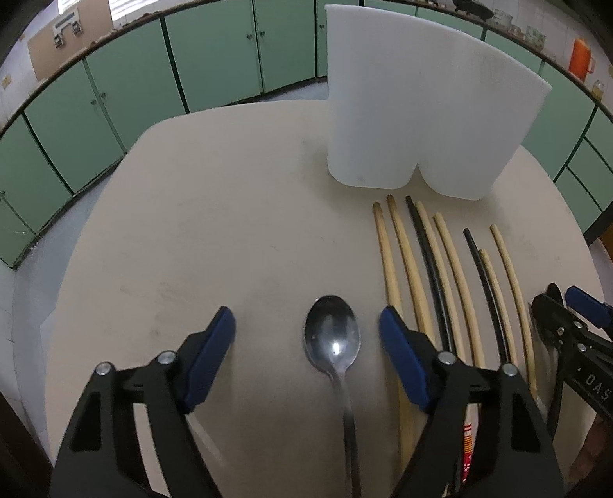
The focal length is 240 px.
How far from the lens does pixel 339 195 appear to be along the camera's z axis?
16.4cm

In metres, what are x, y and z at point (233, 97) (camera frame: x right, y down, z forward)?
(-0.444, -0.917, 1.201)

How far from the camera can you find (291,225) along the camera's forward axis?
15.1 cm

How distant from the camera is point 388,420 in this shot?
9.0cm

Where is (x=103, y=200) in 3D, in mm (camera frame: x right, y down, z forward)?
(-208, -50, 178)

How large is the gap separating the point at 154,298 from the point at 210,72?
139.9 centimetres

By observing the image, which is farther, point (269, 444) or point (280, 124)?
point (280, 124)

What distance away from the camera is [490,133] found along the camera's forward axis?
10.4 cm

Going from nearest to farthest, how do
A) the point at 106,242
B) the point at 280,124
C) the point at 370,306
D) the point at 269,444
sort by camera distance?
the point at 269,444, the point at 370,306, the point at 106,242, the point at 280,124

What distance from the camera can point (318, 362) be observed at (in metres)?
0.10

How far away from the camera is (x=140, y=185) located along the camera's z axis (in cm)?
18.2

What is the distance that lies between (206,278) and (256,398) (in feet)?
0.24

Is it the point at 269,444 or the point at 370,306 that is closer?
the point at 269,444

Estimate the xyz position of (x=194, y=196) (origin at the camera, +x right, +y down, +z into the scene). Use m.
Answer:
(-0.087, -0.041, 0.170)

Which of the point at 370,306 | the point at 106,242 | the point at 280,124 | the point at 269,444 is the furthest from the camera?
the point at 280,124

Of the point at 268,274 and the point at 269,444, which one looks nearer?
the point at 269,444

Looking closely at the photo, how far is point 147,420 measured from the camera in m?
0.09

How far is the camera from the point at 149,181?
0.605ft

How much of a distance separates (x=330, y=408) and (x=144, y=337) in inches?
4.39

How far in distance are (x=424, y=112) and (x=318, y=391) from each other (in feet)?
0.51

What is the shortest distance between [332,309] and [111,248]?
176 mm

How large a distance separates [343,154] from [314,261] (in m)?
0.07

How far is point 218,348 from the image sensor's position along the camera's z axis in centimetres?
8.9
